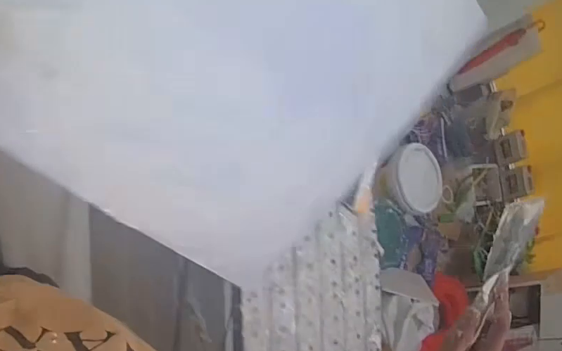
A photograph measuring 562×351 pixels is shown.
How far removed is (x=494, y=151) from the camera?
2.018 meters

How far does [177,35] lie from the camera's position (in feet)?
1.083

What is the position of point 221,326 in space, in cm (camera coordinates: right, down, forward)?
(-9.9, 28.5, 78.6)

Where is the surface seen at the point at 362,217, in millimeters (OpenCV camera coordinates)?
(195, 97, 1003)

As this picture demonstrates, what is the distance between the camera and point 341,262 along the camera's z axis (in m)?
0.957

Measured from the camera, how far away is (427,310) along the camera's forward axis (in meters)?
1.651

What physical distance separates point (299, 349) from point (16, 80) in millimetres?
766

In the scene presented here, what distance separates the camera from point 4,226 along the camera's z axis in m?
1.299

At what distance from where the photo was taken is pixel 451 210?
2.032 m

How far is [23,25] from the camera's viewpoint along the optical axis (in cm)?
27.9

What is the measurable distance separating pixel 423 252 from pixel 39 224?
1.621m

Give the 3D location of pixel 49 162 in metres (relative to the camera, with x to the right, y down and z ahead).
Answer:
(-0.206, -0.011, 0.346)

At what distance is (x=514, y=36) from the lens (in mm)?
1935

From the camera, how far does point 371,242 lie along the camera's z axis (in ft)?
3.308

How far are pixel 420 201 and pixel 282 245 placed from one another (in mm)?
1371

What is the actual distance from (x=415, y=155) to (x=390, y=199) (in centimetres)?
20.2
